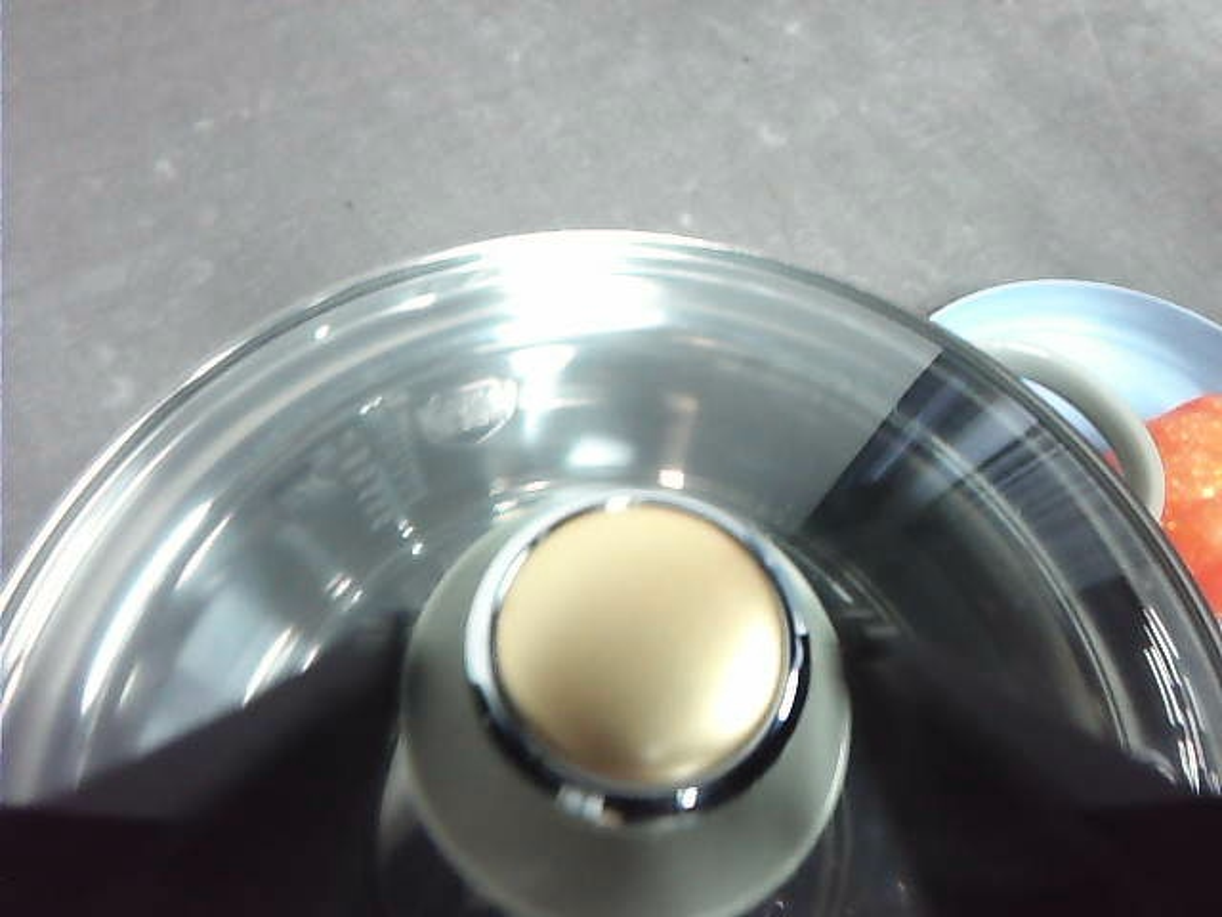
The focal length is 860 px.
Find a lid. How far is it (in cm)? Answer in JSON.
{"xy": [485, 386], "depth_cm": 22.5}
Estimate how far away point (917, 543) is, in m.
0.22
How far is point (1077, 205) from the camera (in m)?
0.44
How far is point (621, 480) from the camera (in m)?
0.25
